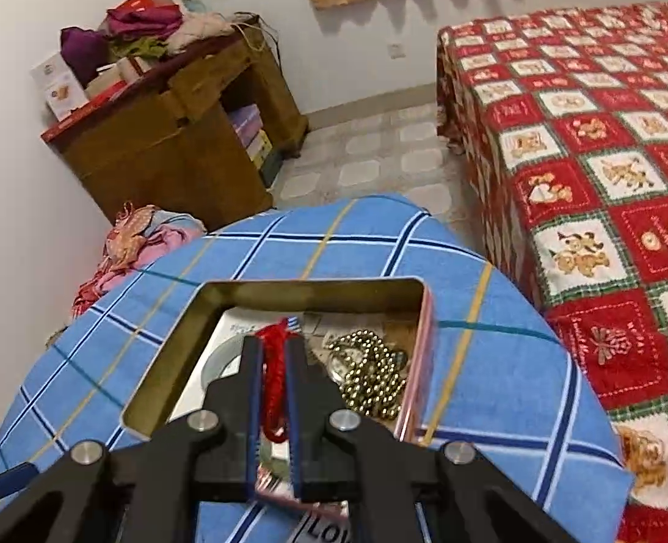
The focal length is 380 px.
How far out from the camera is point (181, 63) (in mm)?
1035

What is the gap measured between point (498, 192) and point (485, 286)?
0.353m

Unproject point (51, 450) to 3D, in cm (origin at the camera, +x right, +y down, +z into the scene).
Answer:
(-27.4, 19.1, 26.7)

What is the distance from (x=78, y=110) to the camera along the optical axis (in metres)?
0.970

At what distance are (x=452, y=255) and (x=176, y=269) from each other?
311 mm

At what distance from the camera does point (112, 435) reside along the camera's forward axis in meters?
0.274

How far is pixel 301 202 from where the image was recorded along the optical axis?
1.649 metres

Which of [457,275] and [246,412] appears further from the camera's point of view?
[457,275]

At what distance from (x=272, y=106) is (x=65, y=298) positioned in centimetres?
135.0

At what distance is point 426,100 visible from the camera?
1974mm

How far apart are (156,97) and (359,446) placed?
1.187 m

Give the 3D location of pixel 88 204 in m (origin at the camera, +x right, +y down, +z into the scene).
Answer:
(-0.996, -0.273, 1.282)

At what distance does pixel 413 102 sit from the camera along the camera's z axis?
199.6 cm

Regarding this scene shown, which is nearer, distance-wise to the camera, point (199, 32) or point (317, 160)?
point (199, 32)

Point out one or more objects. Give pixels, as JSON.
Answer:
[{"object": "red cord", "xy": [273, 386]}, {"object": "red patterned cover", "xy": [646, 178]}]

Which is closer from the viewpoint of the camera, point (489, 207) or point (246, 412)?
point (246, 412)

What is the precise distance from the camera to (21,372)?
0.919 metres

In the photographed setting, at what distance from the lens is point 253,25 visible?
5.270 feet
